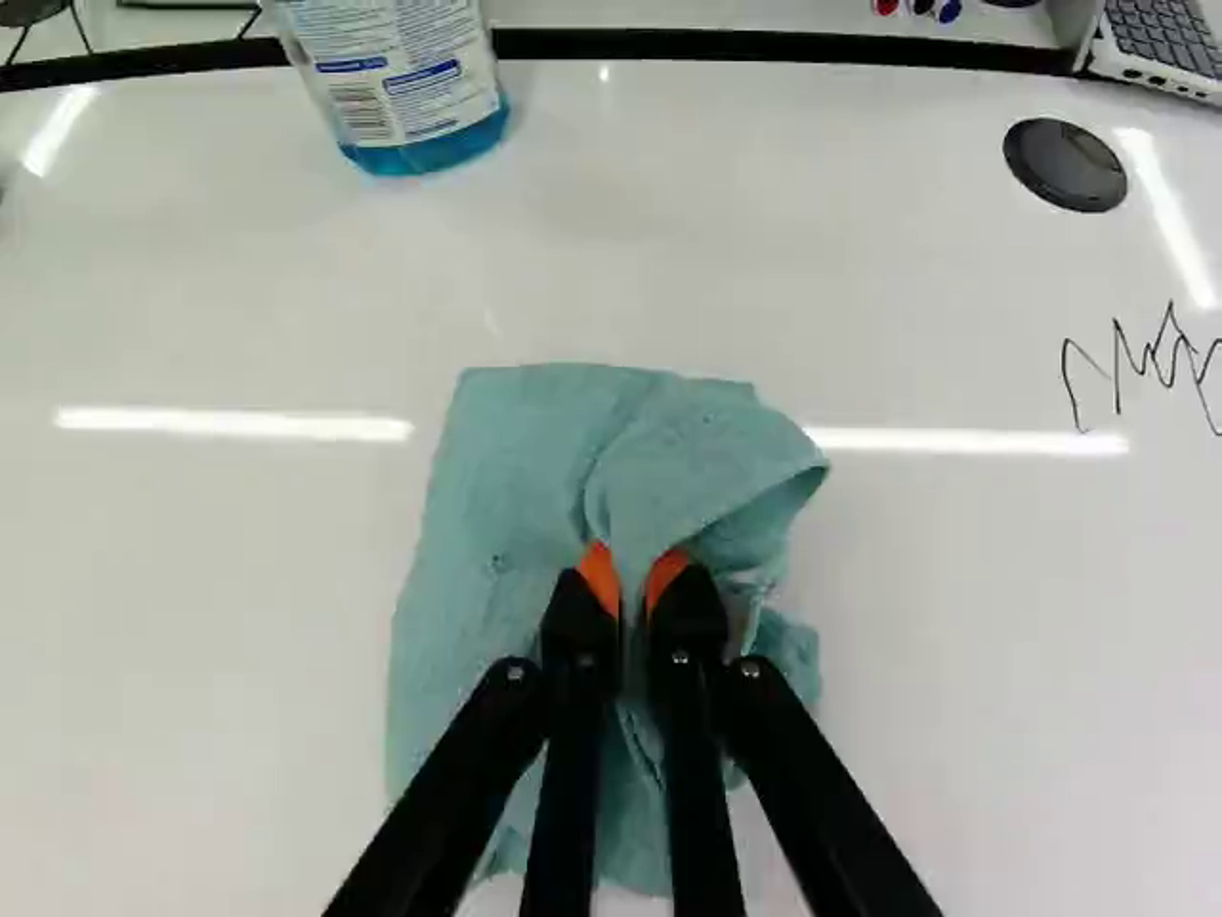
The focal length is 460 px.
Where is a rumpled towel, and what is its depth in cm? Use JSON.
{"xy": [485, 554], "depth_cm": 17.9}
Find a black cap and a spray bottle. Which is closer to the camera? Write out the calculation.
Black cap: pixel (1066, 169), depth ≈ 30.8 cm
Spray bottle: pixel (411, 77), depth ≈ 24.6 cm
Compare the depths: 24.6 < 30.8
Closer: spray bottle
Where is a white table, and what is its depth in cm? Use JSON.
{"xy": [230, 610], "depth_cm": 21.2}
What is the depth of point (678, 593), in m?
0.130
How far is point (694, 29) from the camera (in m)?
0.340
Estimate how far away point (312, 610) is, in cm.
21.3
